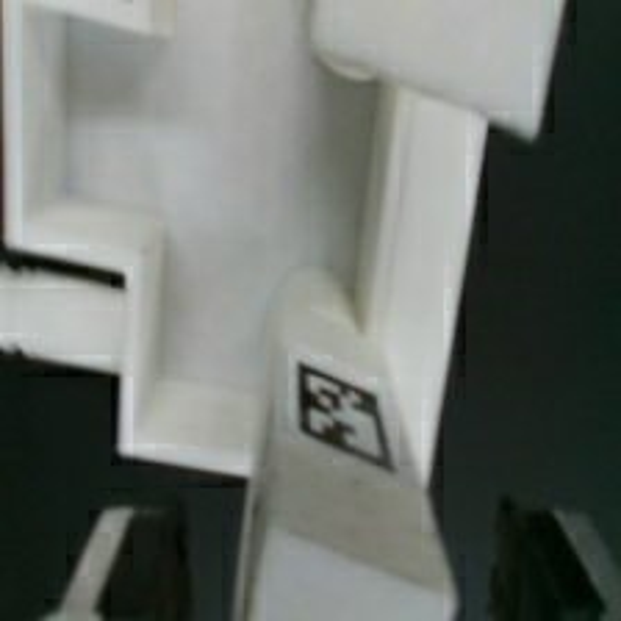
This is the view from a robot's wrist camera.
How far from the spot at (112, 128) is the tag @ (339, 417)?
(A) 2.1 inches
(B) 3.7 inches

(B) 3.7 inches

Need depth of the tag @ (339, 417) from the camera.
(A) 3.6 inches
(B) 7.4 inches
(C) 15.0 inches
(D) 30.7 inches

(A) 3.6 inches

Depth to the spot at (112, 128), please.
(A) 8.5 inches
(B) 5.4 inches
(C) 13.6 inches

(B) 5.4 inches

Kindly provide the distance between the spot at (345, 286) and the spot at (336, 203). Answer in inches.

0.6 inches

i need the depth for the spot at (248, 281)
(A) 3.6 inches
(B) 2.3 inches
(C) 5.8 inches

(C) 5.8 inches

